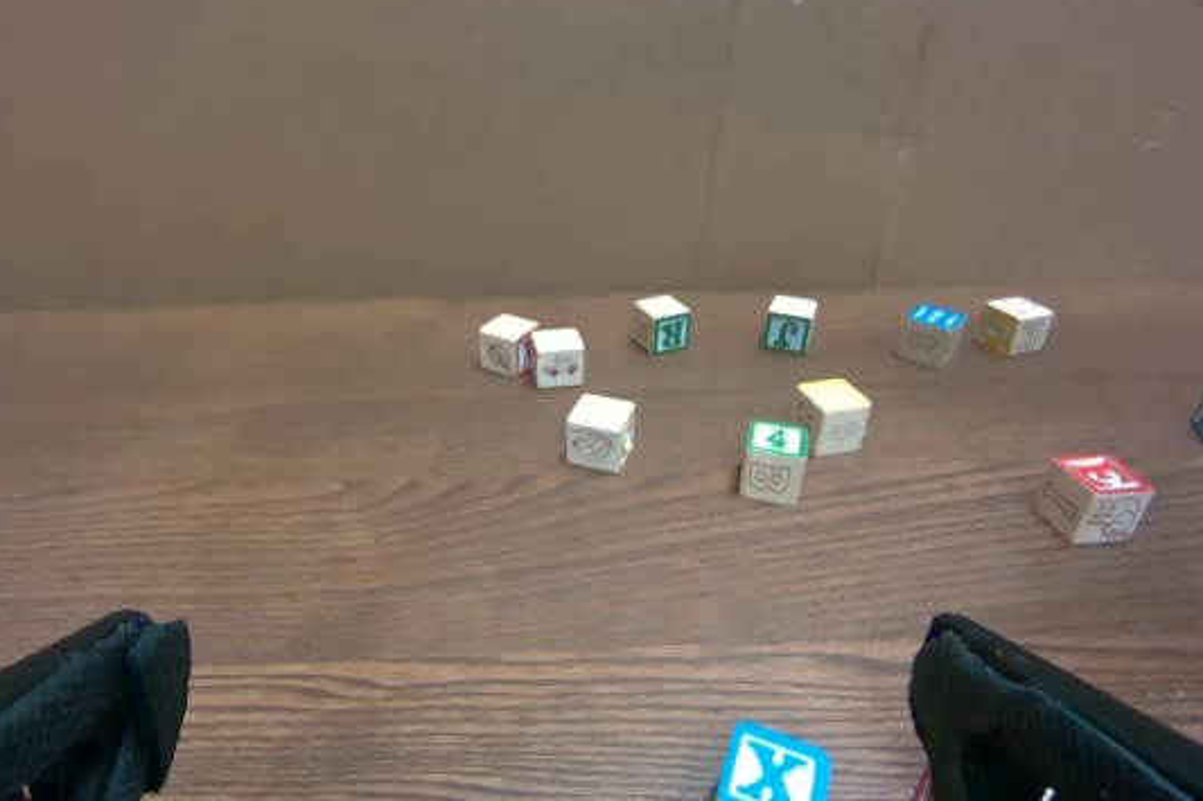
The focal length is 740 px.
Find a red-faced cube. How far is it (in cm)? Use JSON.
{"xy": [1093, 497], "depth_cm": 33.3}
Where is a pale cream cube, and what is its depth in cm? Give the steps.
Location: (601, 416)
Edges: (594, 467), (606, 398)
Apparent size = √((606 − 594)² + (467 − 398)²) = 70 px
Actual size ≈ 3.8 cm
Distance = focal length × actual size / apparent size = 740 × 3.8 / 70 = 40.2 cm
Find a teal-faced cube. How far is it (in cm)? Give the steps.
Location: (662, 317)
Edges: (661, 296), (661, 353)
Apparent size = 353 − 296 = 57 px
Actual size ≈ 4.0 cm
Distance = focal length × actual size / apparent size = 740 × 4.0 / 57 = 51.9 cm
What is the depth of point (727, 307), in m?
0.589
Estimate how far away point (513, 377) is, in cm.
49.5
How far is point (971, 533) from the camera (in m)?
0.354
